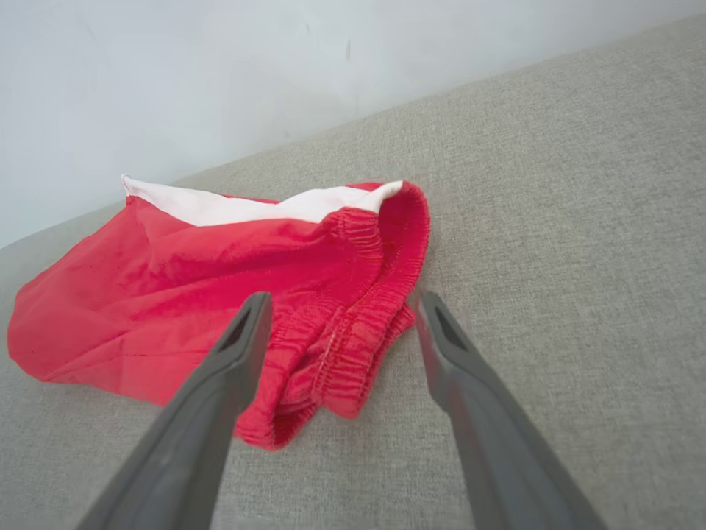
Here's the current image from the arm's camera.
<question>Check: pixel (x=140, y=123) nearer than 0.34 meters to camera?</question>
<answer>no</answer>
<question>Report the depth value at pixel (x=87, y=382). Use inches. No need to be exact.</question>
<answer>8 inches</answer>
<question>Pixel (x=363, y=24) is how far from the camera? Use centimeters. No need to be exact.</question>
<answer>37 centimeters</answer>
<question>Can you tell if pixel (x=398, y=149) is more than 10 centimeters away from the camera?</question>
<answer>yes</answer>
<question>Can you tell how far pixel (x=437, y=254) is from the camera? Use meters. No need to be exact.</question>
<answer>0.18 meters</answer>
